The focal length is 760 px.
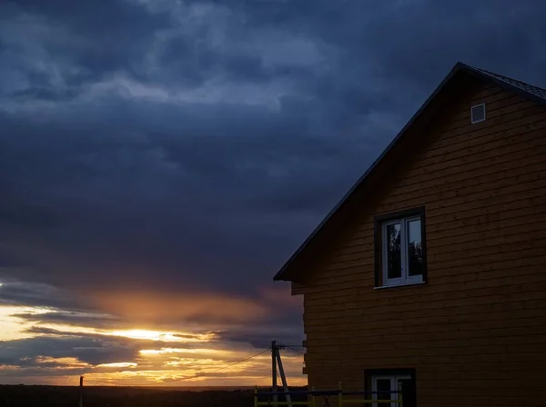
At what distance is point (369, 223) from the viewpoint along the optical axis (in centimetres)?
1631

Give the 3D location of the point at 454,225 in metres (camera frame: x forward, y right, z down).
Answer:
(14.54, 3.47, 0.43)

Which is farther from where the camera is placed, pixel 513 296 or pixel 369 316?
pixel 369 316

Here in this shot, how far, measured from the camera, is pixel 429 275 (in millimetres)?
14750

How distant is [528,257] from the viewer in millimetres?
13148

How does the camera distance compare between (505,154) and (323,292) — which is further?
(323,292)

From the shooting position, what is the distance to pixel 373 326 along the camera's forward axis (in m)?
15.6

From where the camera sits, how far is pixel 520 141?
1362 centimetres

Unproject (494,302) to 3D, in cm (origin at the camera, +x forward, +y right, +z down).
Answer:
(1355, 394, 176)

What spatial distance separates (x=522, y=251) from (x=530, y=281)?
1.81 ft

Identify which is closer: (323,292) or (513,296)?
(513,296)

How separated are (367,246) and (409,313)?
1887 millimetres

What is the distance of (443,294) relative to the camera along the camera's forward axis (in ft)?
47.4

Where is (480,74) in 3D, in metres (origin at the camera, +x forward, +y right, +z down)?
(14.06, 3.84, -2.38)

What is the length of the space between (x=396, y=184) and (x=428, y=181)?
2.77 ft

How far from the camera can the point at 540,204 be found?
13.1 meters

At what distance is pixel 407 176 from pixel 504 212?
8.20ft

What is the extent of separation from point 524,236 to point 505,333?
5.68 feet

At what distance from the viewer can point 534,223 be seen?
43.1 ft

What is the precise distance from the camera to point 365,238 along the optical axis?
16312mm

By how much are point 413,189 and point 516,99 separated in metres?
2.79
